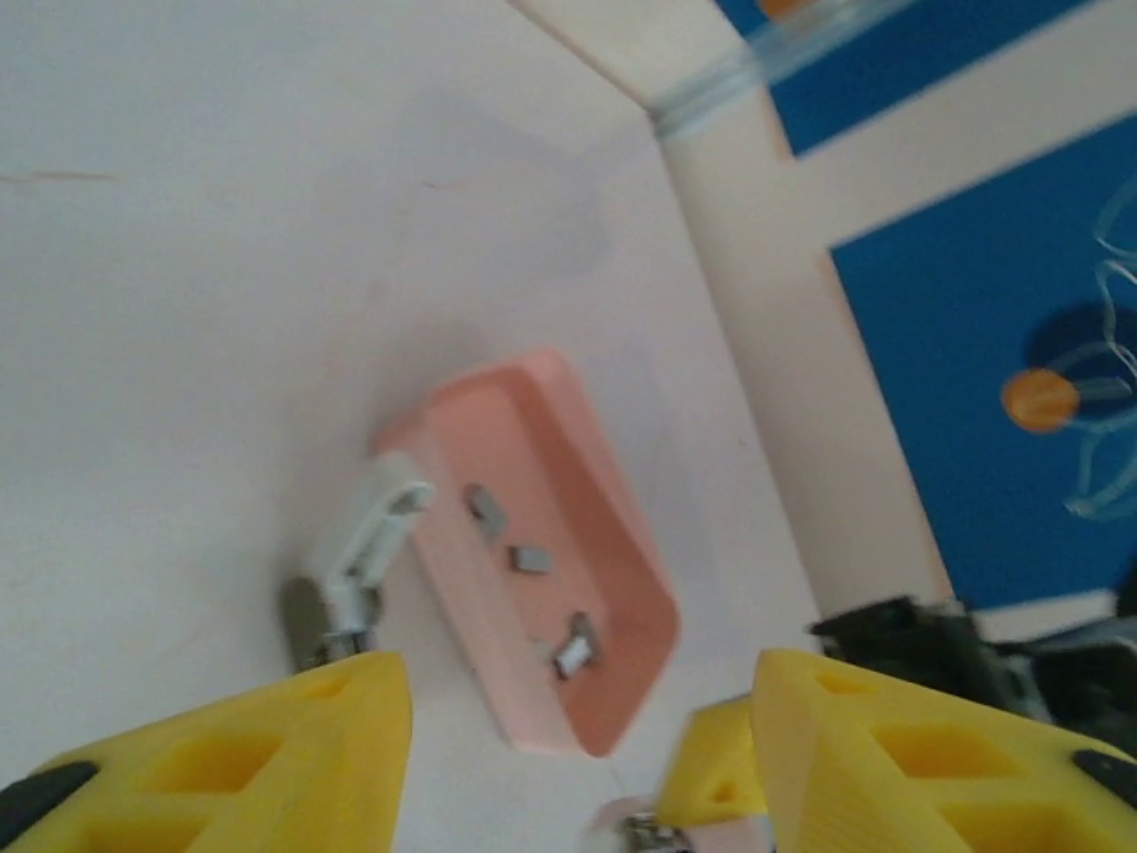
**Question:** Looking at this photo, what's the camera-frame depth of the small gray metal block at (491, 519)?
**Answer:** 0.349 m.

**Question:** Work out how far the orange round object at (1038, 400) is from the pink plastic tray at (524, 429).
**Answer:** 0.562 m.

